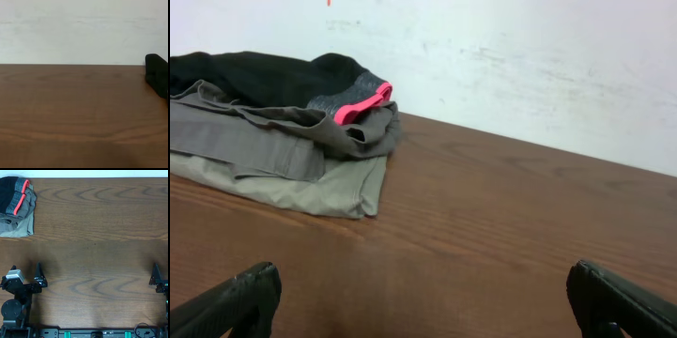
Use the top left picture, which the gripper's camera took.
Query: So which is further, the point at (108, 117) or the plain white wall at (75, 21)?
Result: The plain white wall at (75, 21).
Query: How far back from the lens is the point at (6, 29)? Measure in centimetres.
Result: Approximately 57.5 centimetres.
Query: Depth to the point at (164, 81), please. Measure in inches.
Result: Approximately 18.0 inches.
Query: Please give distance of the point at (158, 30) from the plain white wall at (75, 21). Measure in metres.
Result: Approximately 0.260 metres.
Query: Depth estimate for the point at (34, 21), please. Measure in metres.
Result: Approximately 0.559 metres.
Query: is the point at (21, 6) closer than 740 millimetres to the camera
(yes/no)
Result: Yes.
